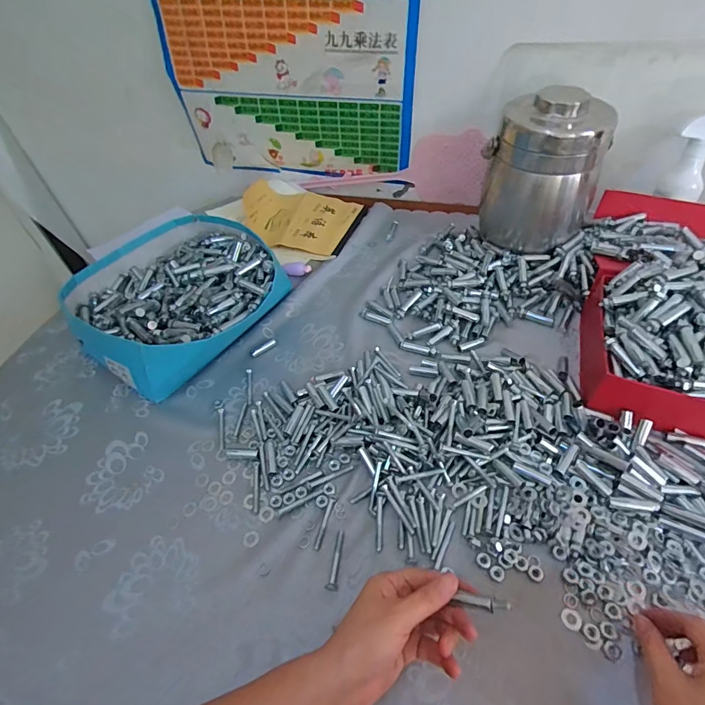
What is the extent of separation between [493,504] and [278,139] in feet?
2.56

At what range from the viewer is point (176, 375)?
1.809 feet

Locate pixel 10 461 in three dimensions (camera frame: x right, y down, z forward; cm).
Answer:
(-41.4, 13.2, 50.4)

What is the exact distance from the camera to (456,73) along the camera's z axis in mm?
683

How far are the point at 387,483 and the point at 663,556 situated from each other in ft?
0.86

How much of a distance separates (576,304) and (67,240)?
1.36 metres

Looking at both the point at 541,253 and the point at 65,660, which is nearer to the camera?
the point at 65,660

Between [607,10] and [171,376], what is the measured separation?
0.80 meters

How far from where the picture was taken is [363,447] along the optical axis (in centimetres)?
47.1

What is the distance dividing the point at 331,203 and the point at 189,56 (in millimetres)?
360

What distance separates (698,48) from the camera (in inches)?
23.81

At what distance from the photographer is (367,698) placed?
0.31m

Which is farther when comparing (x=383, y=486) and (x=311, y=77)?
(x=311, y=77)

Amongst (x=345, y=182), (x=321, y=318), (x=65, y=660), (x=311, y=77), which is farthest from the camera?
(x=345, y=182)

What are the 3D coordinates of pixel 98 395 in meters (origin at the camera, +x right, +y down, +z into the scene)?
(-0.342, 0.058, 0.559)

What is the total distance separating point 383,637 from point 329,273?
53.9 centimetres

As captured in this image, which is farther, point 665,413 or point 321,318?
point 321,318

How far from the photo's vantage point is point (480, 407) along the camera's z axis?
1.543 feet

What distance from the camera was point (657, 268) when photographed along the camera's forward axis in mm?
510

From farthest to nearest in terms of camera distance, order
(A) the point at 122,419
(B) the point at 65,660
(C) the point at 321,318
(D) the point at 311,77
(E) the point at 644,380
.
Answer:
(D) the point at 311,77 > (C) the point at 321,318 > (A) the point at 122,419 > (E) the point at 644,380 > (B) the point at 65,660

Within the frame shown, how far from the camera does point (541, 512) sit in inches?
16.41

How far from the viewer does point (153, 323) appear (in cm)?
55.8

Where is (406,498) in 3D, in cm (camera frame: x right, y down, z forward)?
(5.7, 15.4, 43.9)
